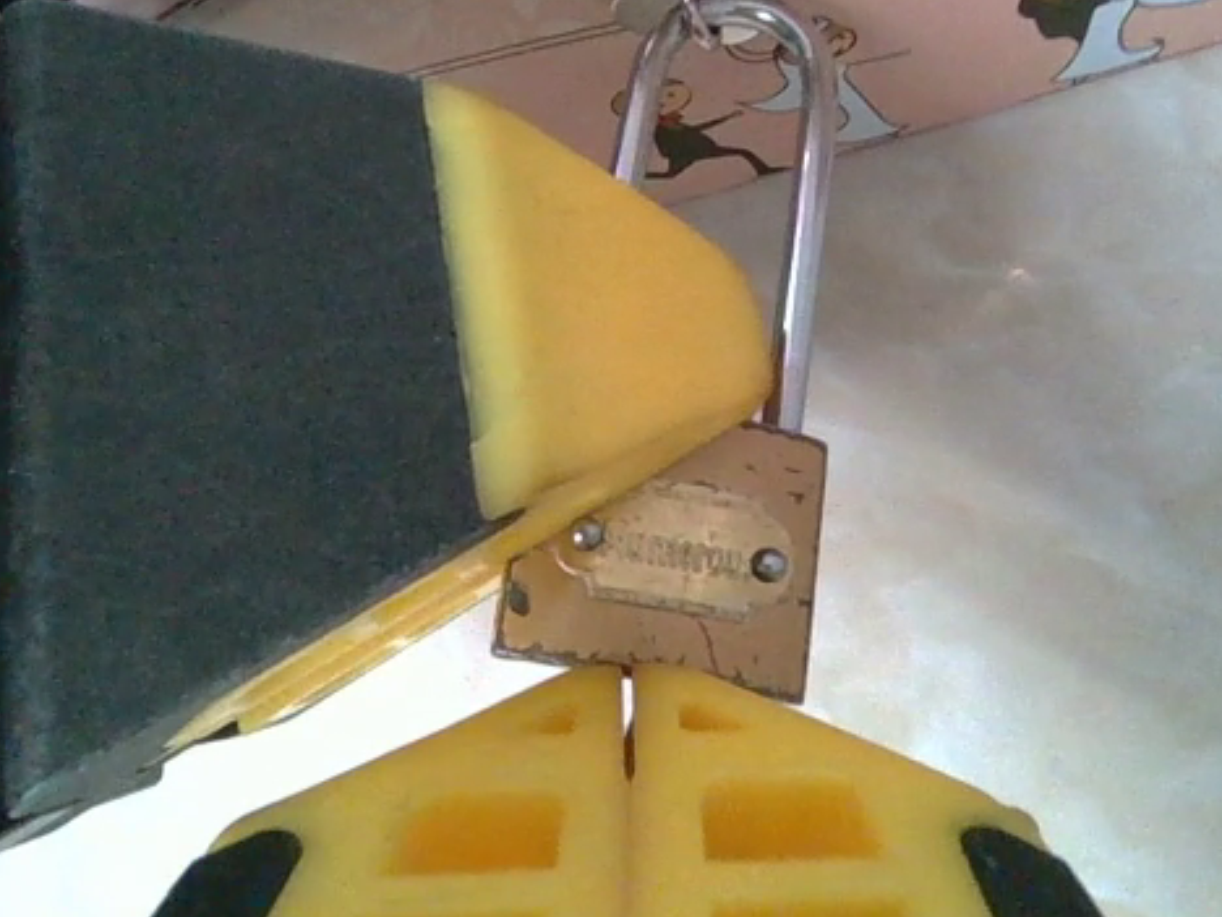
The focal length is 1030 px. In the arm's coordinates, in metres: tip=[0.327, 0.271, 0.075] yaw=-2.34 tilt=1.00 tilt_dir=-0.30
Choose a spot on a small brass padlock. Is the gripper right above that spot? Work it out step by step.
Small brass padlock: at (669, 591)
Going straight down, the gripper lands at: (623, 720)
Error right in the image ≈ 0.005 m
Error up in the image ≈ 0.011 m
Image right, in the arm's axes = (cos(yaw), sin(yaw)) = (cos(-2.34), sin(-2.34)) = (-0.696, -0.718)
Image up, in the arm's axes = (-sin(yaw), cos(yaw)) = (0.718, -0.696)
Move = error right * image right + error up * image up = 0.005 * (-0.696, -0.718) + 0.011 * (0.718, -0.696) = (0.004, -0.011) m
New position = tip + move = (0.327, 0.271) + (0.004, -0.011) = (0.331, 0.260) m
Length of the move = sqrt(0.004^2 + (-0.011)^2) = 0.012 m
Lined up (within 0.02 m)? 0.012 < 0.02, so yes
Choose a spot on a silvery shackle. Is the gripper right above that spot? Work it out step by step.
Silvery shackle: at (805, 194)
Going straight down, the gripper lands at: (623, 720)
Error right in the image ≈ 0.018 m
Error up in the image ≈ 0.053 m
Image right, in the arm's axes = (cos(yaw), sin(yaw)) = (cos(-2.34), sin(-2.34)) = (-0.696, -0.718)
Image up, in the arm's axes = (-sin(yaw), cos(yaw)) = (0.718, -0.696)
Move = error right * image right + error up * image up = 0.018 * (-0.696, -0.718) + 0.053 * (0.718, -0.696) = (0.026, -0.050) m
New position = tip + move = (0.327, 0.271) + (0.026, -0.050) = (0.353, 0.221) m
Length of the move = sqrt(0.026^2 + (-0.050)^2) = 0.056 m
Lined up (within 0.02 m)? 0.056 >= 0.02, so no
